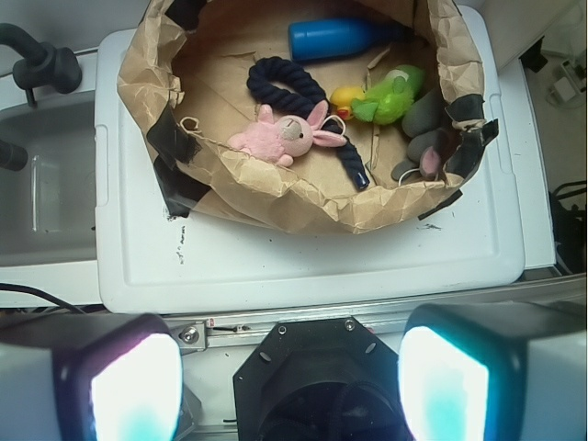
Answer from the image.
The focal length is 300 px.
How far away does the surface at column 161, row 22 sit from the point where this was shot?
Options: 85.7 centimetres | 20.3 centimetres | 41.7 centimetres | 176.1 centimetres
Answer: 20.3 centimetres
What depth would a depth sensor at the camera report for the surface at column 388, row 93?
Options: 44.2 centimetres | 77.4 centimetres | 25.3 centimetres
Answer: 25.3 centimetres
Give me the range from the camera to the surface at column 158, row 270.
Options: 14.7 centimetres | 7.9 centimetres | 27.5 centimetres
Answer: 27.5 centimetres
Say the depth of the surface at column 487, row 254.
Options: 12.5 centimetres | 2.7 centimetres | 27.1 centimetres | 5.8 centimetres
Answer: 27.1 centimetres
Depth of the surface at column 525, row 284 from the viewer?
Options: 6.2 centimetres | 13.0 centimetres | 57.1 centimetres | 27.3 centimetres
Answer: 27.3 centimetres
